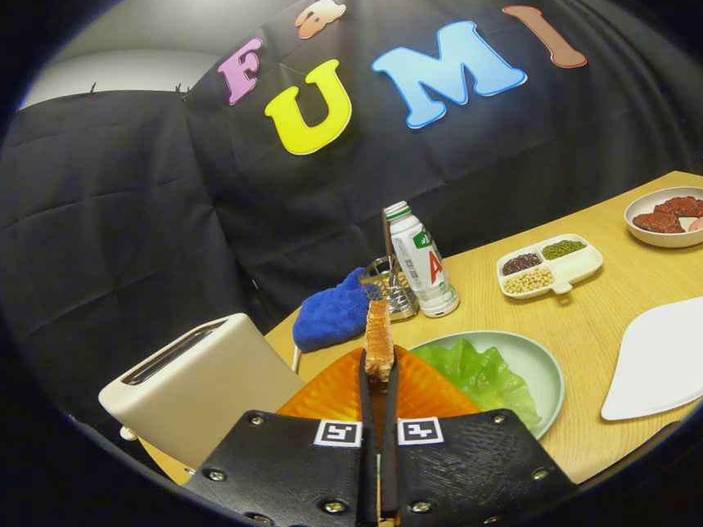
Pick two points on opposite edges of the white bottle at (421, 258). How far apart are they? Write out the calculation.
Real span ≈ 6.3 cm
Edge pixels: (401, 269), (438, 250)
Span in the image = √((438 − 401)² + (269 − 250)²) = 42 px
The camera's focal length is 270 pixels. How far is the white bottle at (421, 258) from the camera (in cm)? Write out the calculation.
Depth = focal length × real span ÷ span in the image = 270 × 6.3 ÷ 42 = 40.5 cm
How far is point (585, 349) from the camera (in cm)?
18.2
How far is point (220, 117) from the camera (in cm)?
87.7
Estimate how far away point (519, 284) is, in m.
0.354
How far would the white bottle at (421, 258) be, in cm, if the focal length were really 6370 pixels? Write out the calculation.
Depth = focal length × real span ÷ span in the image = 6370 × 6.3 ÷ 42 = 955.5 cm
